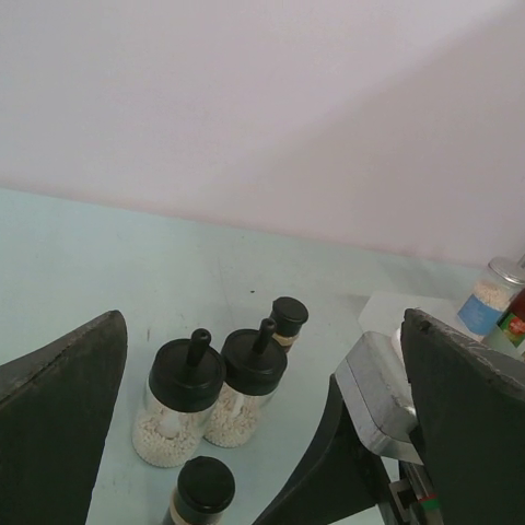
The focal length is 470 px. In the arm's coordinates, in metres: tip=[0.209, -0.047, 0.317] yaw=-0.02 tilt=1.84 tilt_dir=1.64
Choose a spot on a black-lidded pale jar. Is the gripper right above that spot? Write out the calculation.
Black-lidded pale jar: at (183, 399)
Where the gripper would land: below the image
Error right in the image ≈ 0.001 m
Error up in the image ≈ 0.137 m
Image right, in the arm's axes = (cos(yaw), sin(yaw)) = (cos(-0.02), sin(-0.02)) = (1.000, -0.020)
Image up, in the arm's axes = (-sin(yaw), cos(yaw)) = (0.020, 1.000)
Move = error right × image right + error up × image up = 0.001 × (1.000, -0.020) + 0.137 × (0.020, 1.000) = (0.004, 0.137) m
New position = tip + move = (0.209, -0.047) + (0.004, 0.137) = (0.213, 0.090) m
Length of the move = √(0.004² + 0.137²) = 0.137 m
Lined up (within 0.02 m)? 0.137 ≥ 0.02, so no
